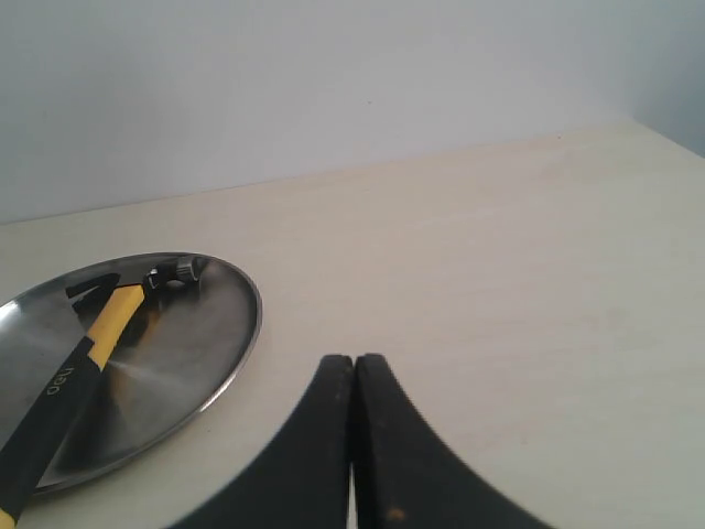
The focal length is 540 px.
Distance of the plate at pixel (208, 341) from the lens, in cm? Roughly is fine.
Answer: 46
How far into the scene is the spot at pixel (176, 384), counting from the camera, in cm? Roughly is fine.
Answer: 42
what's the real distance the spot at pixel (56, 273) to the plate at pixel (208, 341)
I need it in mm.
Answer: 249
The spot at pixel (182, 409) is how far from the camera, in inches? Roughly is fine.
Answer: 15
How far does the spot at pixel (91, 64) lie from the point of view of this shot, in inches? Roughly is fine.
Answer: 26
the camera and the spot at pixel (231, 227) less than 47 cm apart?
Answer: No.
